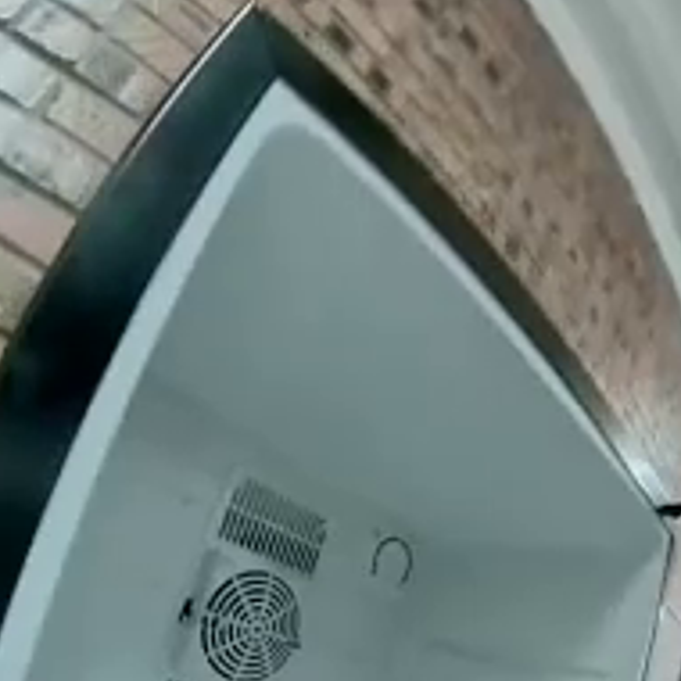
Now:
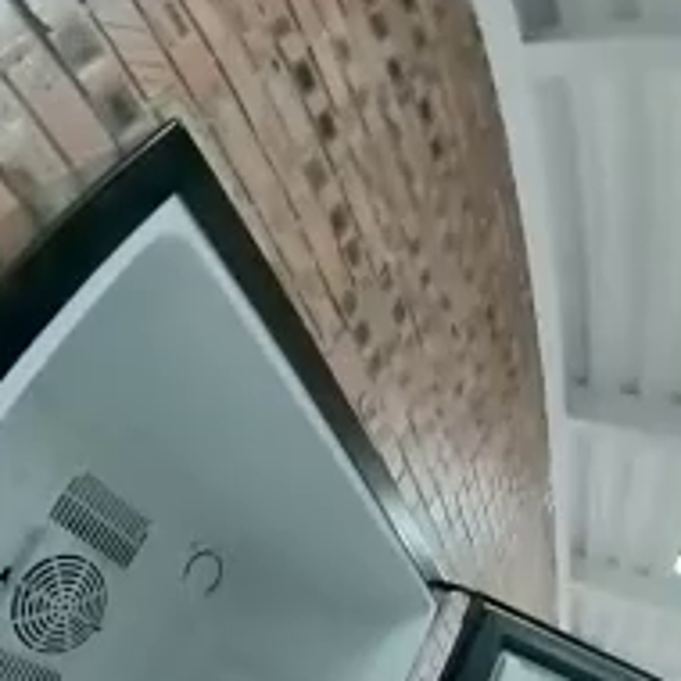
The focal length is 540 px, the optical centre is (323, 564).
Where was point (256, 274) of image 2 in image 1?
[396, 161]
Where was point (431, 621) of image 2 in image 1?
[667, 556]
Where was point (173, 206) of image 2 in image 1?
[278, 92]
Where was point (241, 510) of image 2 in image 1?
[425, 479]
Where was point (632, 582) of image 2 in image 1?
out of view
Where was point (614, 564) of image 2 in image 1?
out of view
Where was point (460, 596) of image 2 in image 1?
out of view
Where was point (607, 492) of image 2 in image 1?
out of view
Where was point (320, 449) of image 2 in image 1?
[518, 365]
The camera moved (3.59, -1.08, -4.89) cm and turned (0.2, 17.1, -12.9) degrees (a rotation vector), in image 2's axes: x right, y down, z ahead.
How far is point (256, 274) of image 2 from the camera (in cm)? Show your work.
In image 1: (396, 161)
Lens distortion: too large to triangulate
Estimated depth ~ 21.7 cm
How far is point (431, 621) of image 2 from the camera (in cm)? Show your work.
In image 1: (667, 556)
Lens distortion: too large to triangulate
Estimated depth ~ 45.8 cm
